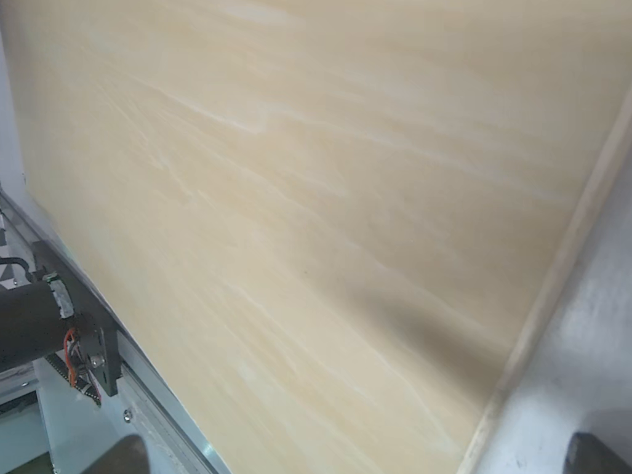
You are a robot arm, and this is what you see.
the move, not forward, that aims the claw at the board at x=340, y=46? Report lengths in cm.
0.3 to the right, then 7.6 up
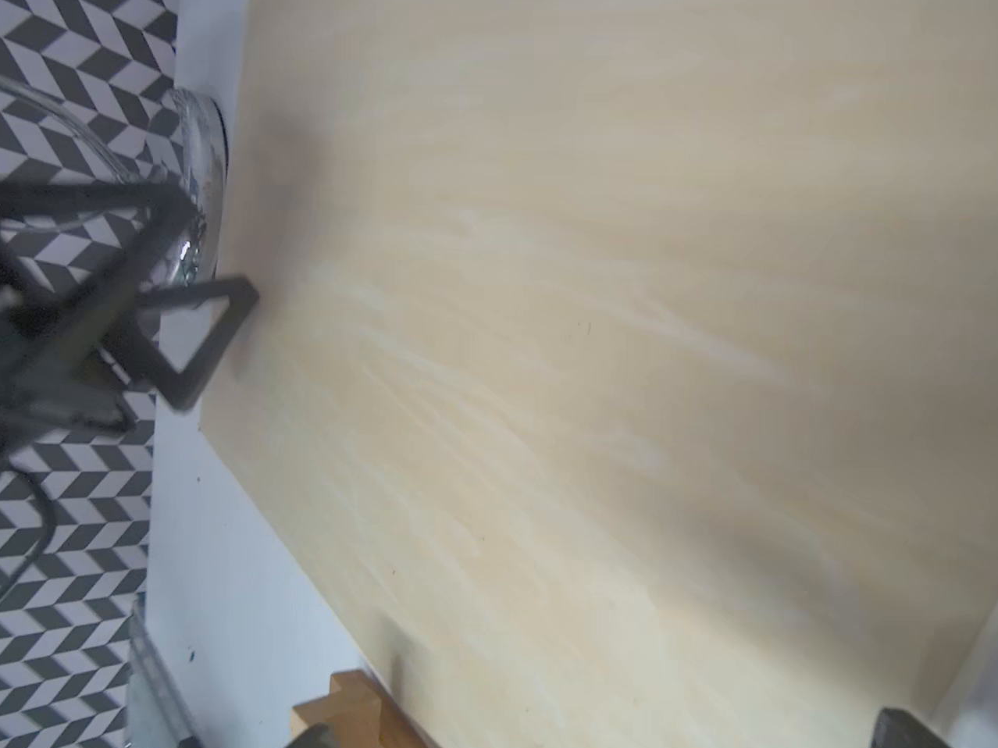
the move, not forward, that aims the claw at the pale wooden board at x=714, y=258? Report lengths in cm.
4.0 to the right, then 6.7 up
